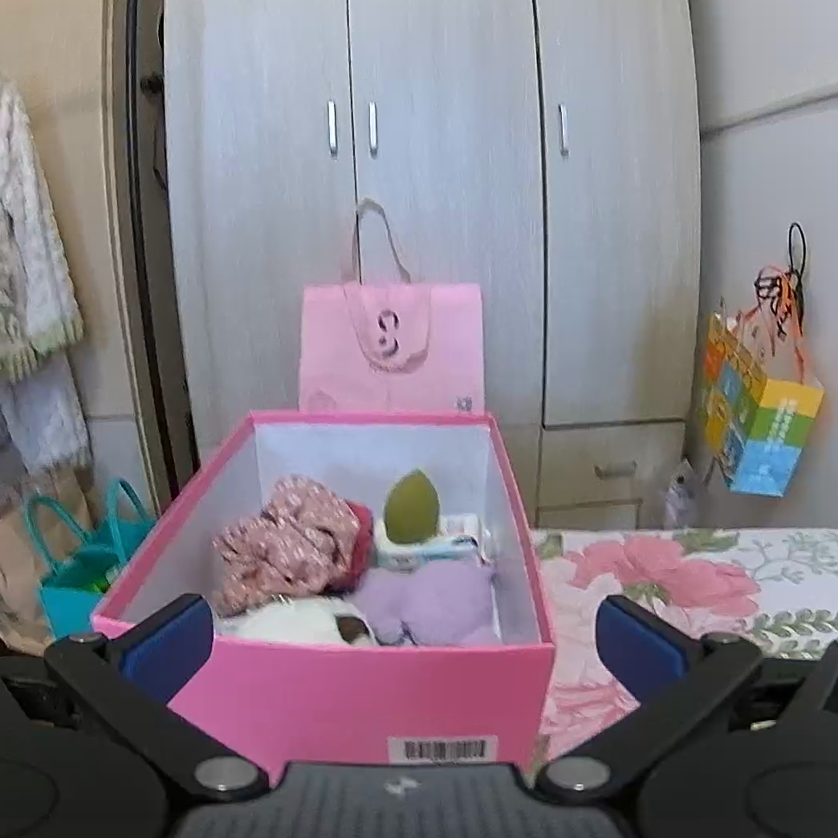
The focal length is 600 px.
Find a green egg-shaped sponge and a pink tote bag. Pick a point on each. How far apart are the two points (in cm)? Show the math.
Green egg-shaped sponge: at (411, 517), depth ≈ 42.0 cm
Pink tote bag: at (401, 347), depth ≈ 100.2 cm
Offset across the image ≈ 23.1 cm
Depth offset = 100.2 − 42.0 = 58.2 cm
Straight-line distance = √(offset across the image² + depth offset²) = √(23.1² + 58.2²) = 62.6 cm
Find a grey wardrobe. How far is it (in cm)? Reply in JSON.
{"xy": [518, 115], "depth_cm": 95.6}
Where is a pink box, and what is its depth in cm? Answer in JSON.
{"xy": [281, 705], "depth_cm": 24.2}
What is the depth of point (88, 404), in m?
1.232
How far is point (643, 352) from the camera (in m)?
1.143
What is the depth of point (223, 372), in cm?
111.3
